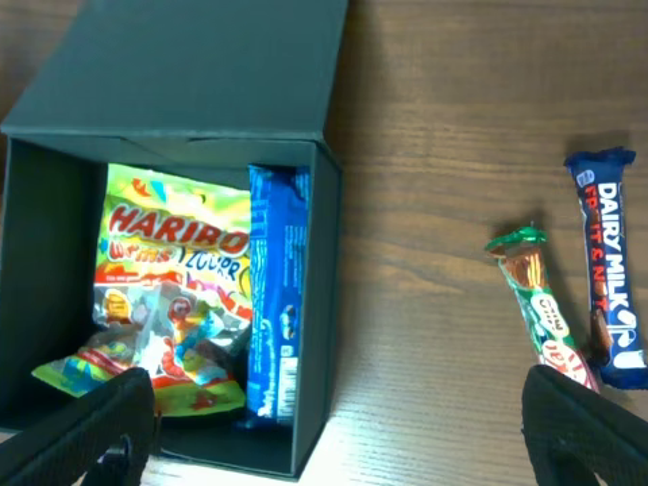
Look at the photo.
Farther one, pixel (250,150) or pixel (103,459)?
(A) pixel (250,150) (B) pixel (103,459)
A
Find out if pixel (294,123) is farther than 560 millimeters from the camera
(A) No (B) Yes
A
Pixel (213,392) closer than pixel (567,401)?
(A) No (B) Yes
A
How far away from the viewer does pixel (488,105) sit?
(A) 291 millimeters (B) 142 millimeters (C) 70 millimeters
A
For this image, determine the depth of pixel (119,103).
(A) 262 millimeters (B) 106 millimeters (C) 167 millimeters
A
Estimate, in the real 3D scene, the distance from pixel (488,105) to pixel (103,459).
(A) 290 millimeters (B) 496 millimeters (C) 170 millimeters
A
